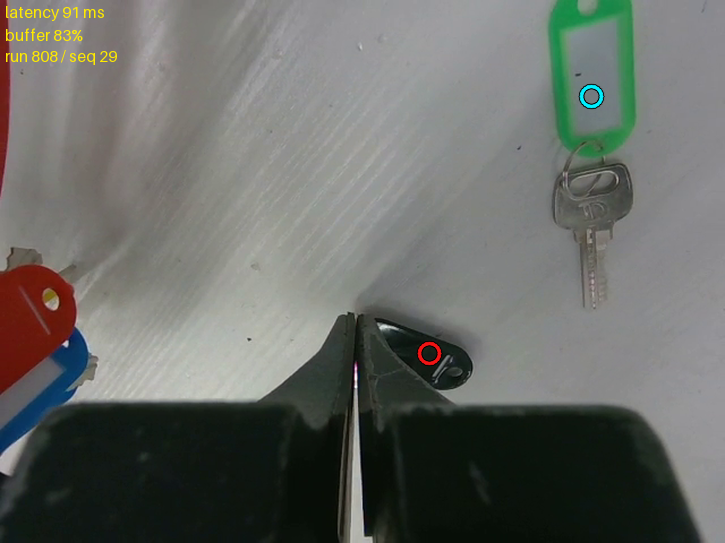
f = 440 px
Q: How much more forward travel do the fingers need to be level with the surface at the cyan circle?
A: around 4.2cm
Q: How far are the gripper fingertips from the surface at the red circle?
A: around 3.1cm
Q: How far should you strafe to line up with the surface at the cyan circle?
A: right by 7.0cm
